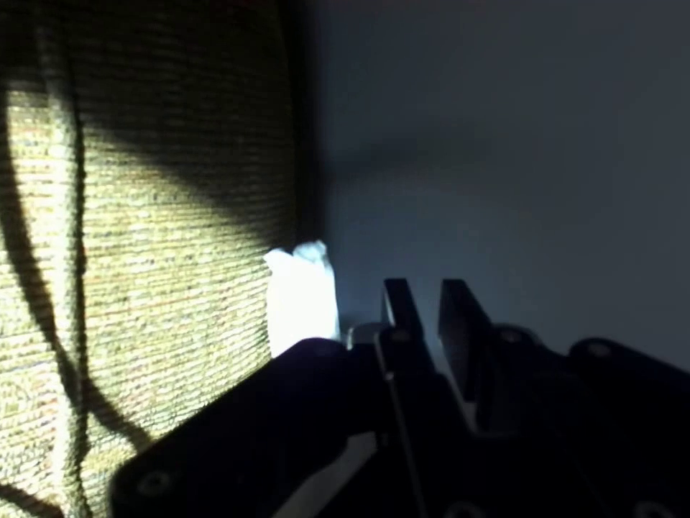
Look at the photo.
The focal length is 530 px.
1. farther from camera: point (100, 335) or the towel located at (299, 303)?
The towel located at (299, 303)
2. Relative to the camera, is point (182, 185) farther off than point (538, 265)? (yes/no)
No
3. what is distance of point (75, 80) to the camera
14.8 centimeters
